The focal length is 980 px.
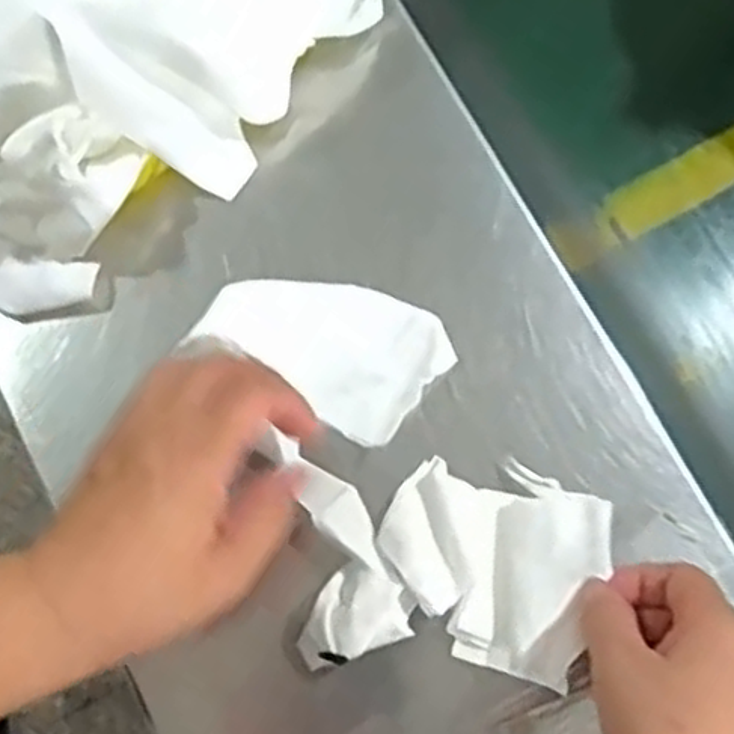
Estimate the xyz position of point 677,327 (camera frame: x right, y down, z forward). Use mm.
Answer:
(155, -19, 500)

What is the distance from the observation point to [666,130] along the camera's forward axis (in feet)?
1.755

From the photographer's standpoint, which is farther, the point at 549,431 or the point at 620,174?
the point at 620,174

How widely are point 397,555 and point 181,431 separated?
0.140m

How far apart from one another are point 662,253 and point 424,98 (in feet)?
0.479

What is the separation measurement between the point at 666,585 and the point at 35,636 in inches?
9.79

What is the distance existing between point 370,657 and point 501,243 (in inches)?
8.17

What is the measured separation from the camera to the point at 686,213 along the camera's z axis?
0.519m

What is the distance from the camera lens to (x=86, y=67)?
421mm

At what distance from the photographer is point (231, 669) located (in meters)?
0.446

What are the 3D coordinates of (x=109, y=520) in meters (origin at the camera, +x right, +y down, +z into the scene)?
(-0.088, 0.052, 0.328)

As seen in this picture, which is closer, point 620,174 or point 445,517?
point 445,517

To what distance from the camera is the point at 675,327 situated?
500 mm

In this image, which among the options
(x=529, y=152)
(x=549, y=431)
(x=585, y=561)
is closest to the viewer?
(x=585, y=561)

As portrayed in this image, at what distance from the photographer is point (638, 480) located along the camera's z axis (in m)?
0.455

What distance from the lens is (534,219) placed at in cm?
49.0

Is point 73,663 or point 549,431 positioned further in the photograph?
point 549,431

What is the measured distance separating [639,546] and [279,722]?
7.09 inches

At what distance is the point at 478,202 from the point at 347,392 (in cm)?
12.1

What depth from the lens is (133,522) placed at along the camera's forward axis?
12.91 inches

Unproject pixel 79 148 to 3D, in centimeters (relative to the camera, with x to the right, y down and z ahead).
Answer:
(-13.3, -10.0, 44.7)

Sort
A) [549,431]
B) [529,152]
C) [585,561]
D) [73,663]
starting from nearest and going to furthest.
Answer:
1. [73,663]
2. [585,561]
3. [549,431]
4. [529,152]

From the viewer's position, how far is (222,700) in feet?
1.448
